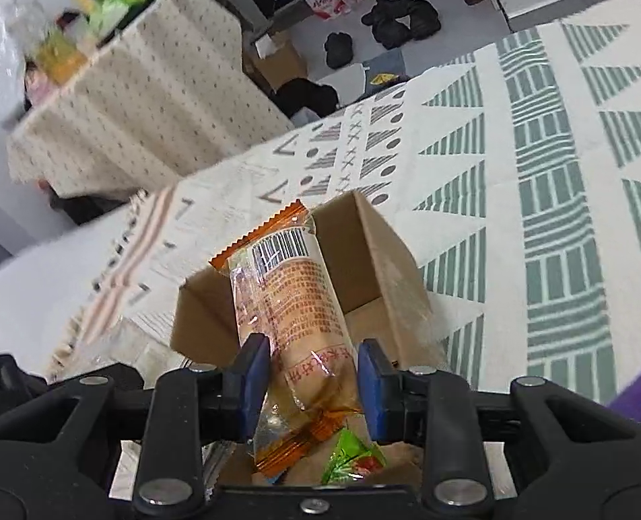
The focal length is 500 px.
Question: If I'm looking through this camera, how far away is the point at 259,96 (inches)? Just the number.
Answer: 39.0

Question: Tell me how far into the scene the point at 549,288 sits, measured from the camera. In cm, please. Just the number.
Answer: 30.8

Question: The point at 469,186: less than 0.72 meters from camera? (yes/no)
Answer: Yes

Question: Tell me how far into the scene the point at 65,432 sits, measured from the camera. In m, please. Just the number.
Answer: 0.069

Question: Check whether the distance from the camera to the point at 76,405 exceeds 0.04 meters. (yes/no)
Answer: Yes

